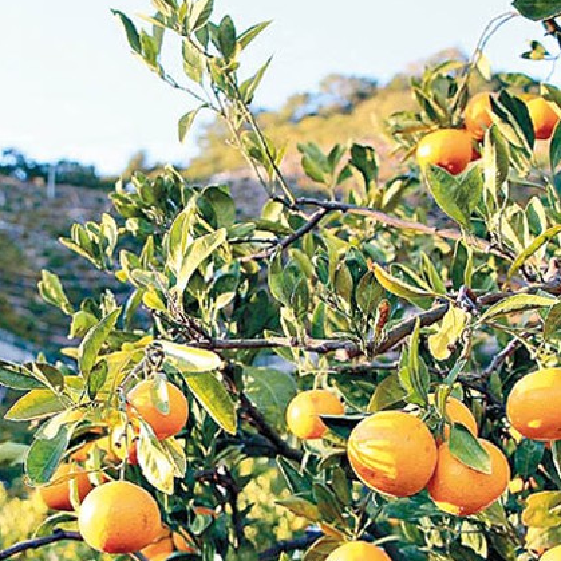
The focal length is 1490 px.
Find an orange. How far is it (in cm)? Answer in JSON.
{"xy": [392, 453], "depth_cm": 109.6}
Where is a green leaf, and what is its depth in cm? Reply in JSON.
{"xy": [552, 0], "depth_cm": 120.9}
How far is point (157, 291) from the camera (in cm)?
129.1
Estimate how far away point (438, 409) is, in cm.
109.9
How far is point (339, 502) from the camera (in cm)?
144.7
